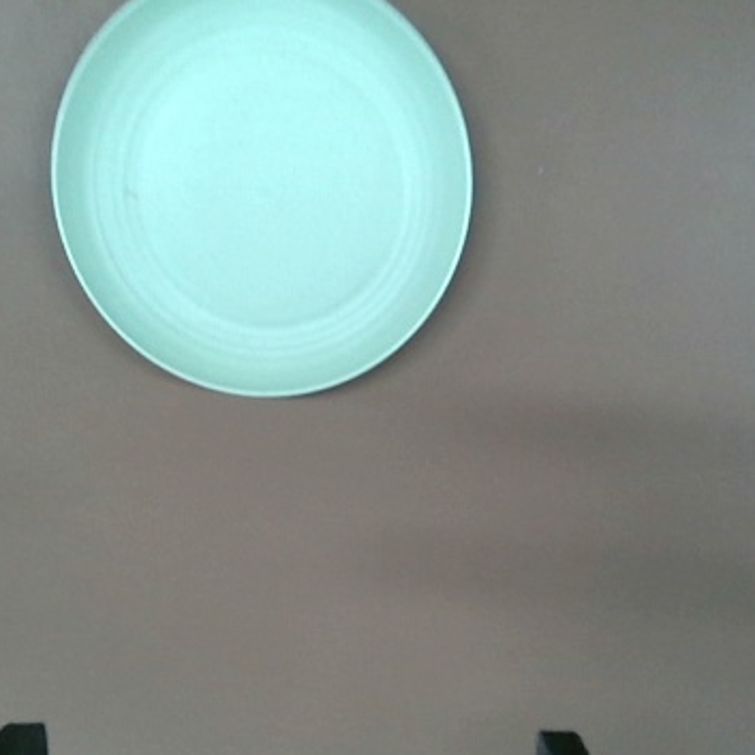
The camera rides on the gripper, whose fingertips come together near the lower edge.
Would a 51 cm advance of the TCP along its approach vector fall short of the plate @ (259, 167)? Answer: No.
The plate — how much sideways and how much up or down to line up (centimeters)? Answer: 3.8 cm to the left and 17.7 cm up.
